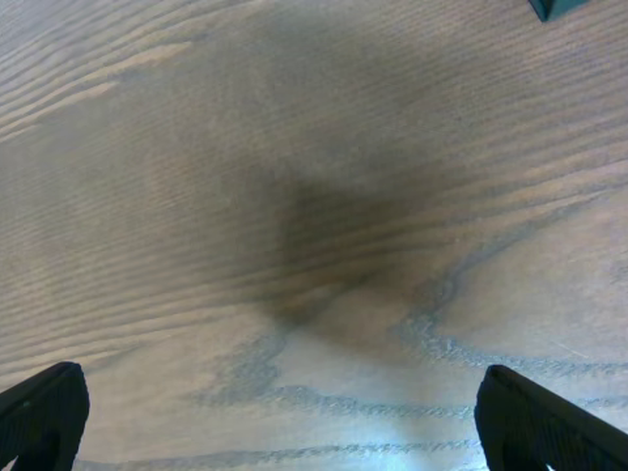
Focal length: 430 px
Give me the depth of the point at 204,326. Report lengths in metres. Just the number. 0.239
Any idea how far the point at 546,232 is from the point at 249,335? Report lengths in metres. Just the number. 0.157
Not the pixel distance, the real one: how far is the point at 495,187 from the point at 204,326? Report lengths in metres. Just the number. 0.170
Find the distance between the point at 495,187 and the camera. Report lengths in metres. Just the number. 0.216
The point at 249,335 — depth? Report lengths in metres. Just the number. 0.232
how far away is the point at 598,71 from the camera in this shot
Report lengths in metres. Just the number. 0.214
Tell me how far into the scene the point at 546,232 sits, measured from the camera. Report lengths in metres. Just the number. 0.208
